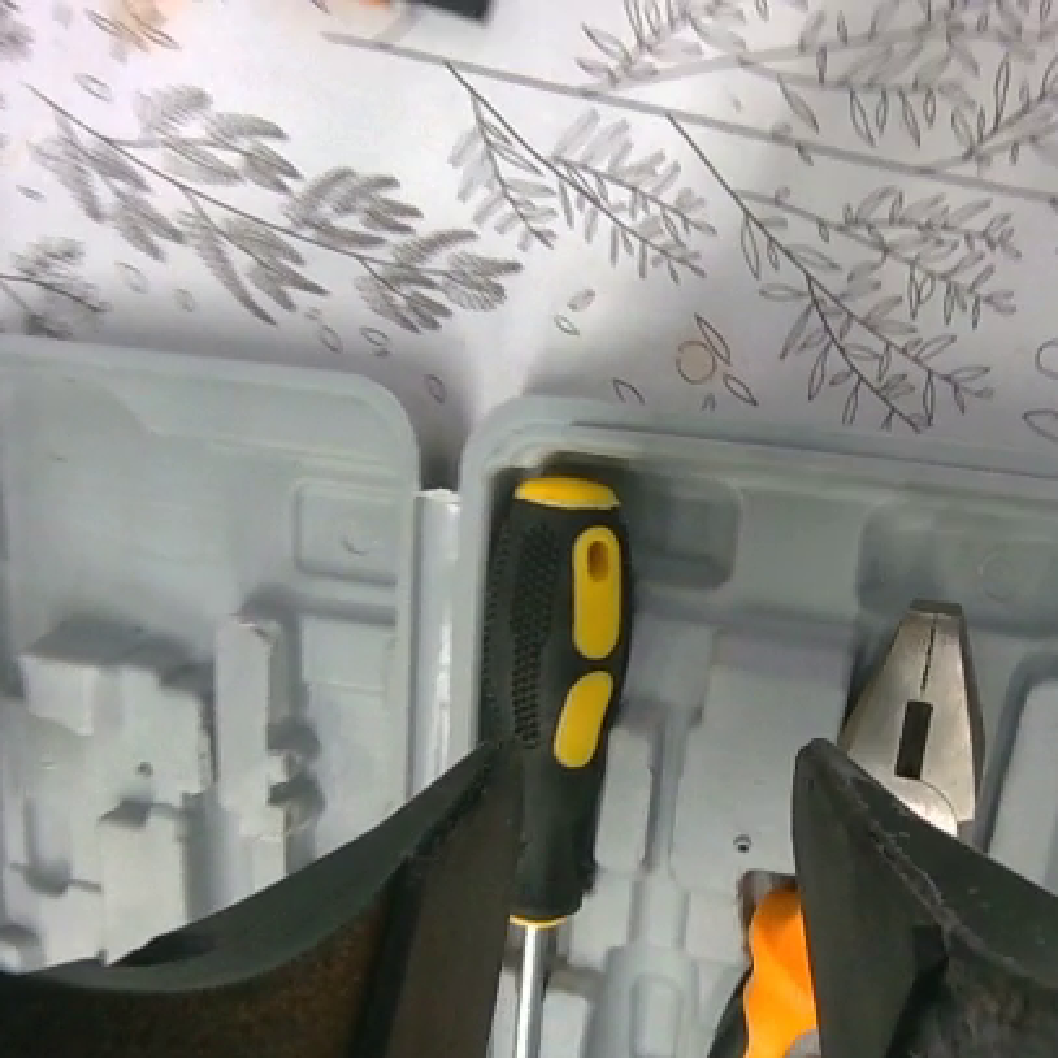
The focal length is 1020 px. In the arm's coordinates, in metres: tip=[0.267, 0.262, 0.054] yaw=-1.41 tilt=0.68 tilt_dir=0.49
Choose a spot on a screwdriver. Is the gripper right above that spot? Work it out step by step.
Screwdriver: at (554, 617)
Going straight down, the gripper lands at: (708, 695)
Offset right in the picture ≈ -0.024 m
Offset up in the picture ≈ 0.015 m
Picture right, in the arm's axes = (cos(yaw), sin(yaw)) = (cos(-1.41), sin(-1.41)) = (0.160, -0.987)
Picture up, in the arm's axes = (-sin(yaw), cos(yaw)) = (0.987, 0.160)
Move = offset right * picture right + offset up * picture up = -0.024 * (0.160, -0.987) + 0.015 * (0.987, 0.160) = (0.011, 0.026) m
Target = tip + move = (0.267, 0.262) + (0.011, 0.026) = (0.278, 0.288) m
Distance to move = sqrt(0.011^2 + 0.026^2) = 0.028 m
Lined up (within 0.02 m)? 0.028 >= 0.02, so no
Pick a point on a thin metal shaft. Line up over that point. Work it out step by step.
Thin metal shaft: at (536, 937)
Going straight down, the gripper lands at: (708, 695)
Offset right in the picture ≈ -0.035 m
Offset up in the picture ≈ -0.052 m
Picture right, in the arm's axes = (cos(yaw), sin(yaw)) = (cos(-1.41), sin(-1.41)) = (0.160, -0.987)
Picture up, in the arm's axes = (-sin(yaw), cos(yaw)) = (0.987, 0.160)
Move = offset right * picture right + offset up * picture up = -0.035 * (0.160, -0.987) + (-0.052) * (0.987, 0.160) = (-0.057, 0.026) m
Target = tip + move = (0.267, 0.262) + (-0.057, 0.026) = (0.210, 0.288) m
Distance to move = sqrt((-0.057)^2 + 0.026^2) = 0.063 m
Lined up already (within 0.02 m)? 0.063 >= 0.02, so no
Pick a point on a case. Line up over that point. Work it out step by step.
Case: at (196, 609)
Going straight down, the gripper lands at: (708, 695)
Offset right in the picture ≈ -0.120 m
Offset up in the picture ≈ 0.007 m
Picture right, in the arm's axes = (cos(yaw), sin(yaw)) = (cos(-1.41), sin(-1.41)) = (0.160, -0.987)
Picture up, in the arm's axes = (-sin(yaw), cos(yaw)) = (0.987, 0.160)
Move = offset right * picture right + offset up * picture up = -0.120 * (0.160, -0.987) + 0.007 * (0.987, 0.160) = (-0.012, 0.120) m
Target = tip + move = (0.267, 0.262) + (-0.012, 0.120) = (0.255, 0.382) m
Distance to move = sqrt((-0.012)^2 + 0.120^2) = 0.121 m
Lined up already (within 0.02 m)? 0.121 >= 0.02, so no
